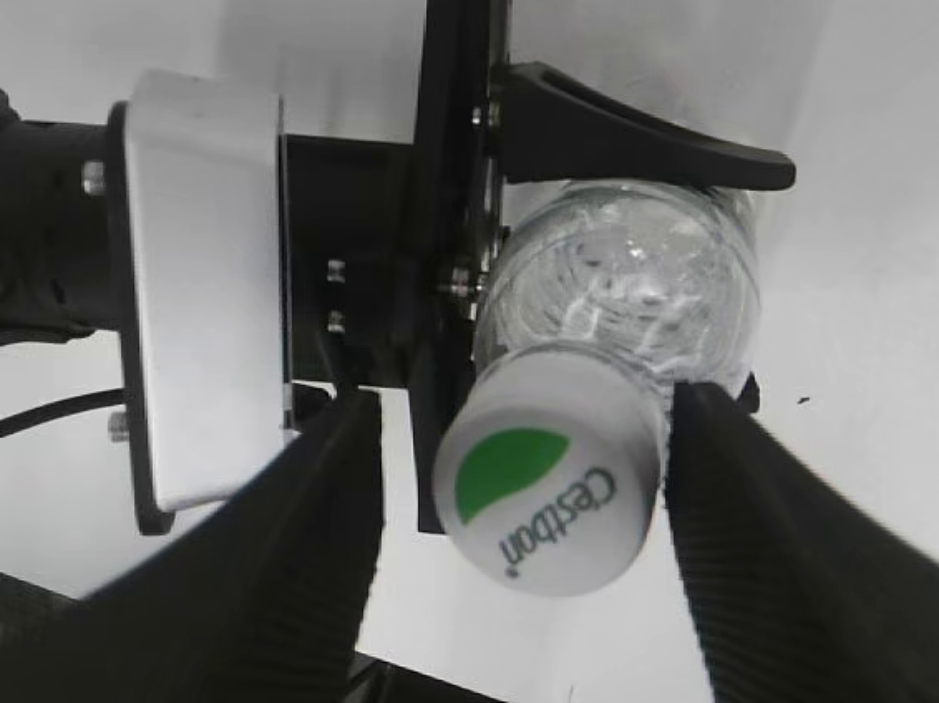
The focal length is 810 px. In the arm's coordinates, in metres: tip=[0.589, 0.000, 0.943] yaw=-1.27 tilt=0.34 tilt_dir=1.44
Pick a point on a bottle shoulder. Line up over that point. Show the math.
Bottle shoulder: pixel (622, 282)
Spot straight below the gripper: (527, 445)
Error right in the image ≈ 0.005 m
Error up in the image ≈ 0.011 m
Image right, in the arm's axes = (cos(yaw), sin(yaw)) = (cos(-1.27), sin(-1.27)) = (0.296, -0.955)
Image up, in the arm's axes = (-sin(yaw), cos(yaw)) = (0.955, 0.296)
Move = error right × image right + error up × image up = 0.005 × (0.296, -0.955) + 0.011 × (0.955, 0.296) = (0.012, -0.002) m
Target = tip + move = (0.589, 0.000) + (0.012, -0.002) = (0.601, -0.002) m
Distance to move = √(0.012² + (-0.002)²) = 0.012 m
Already lined up (within 0.02 m)? 0.012 < 0.02, so yes
